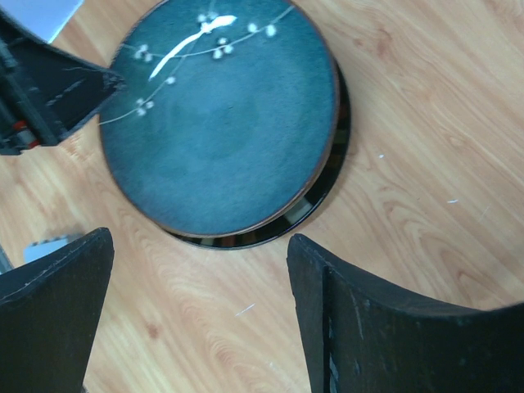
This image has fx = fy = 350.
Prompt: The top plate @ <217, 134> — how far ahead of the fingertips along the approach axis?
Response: Looks like 155 mm.

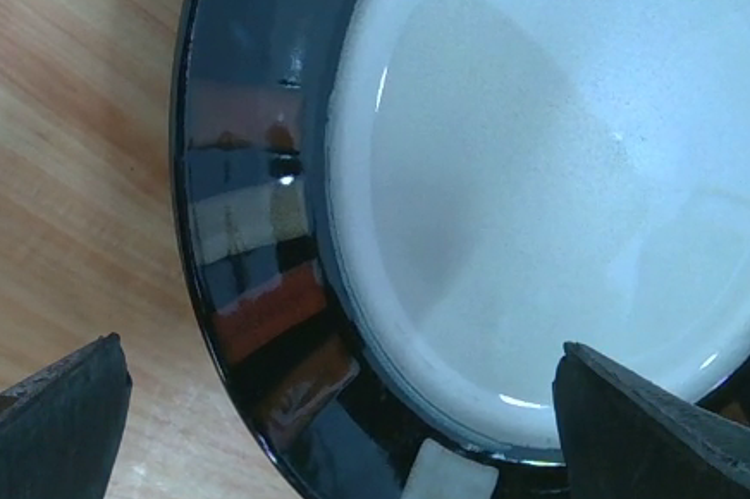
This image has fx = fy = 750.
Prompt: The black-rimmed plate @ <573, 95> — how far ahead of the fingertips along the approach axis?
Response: Looks like 62 mm.

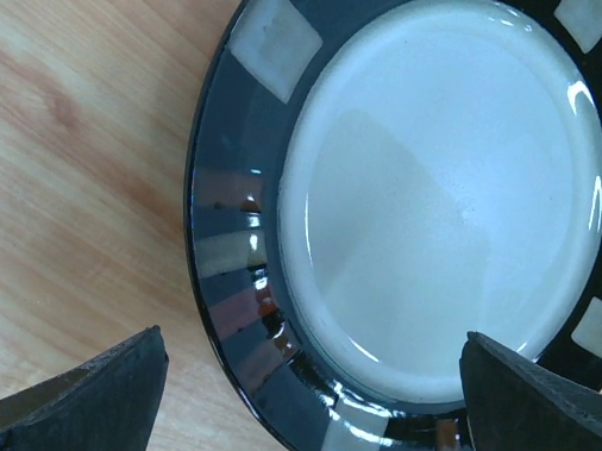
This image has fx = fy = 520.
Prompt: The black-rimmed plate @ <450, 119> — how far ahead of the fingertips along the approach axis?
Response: Looks like 94 mm.

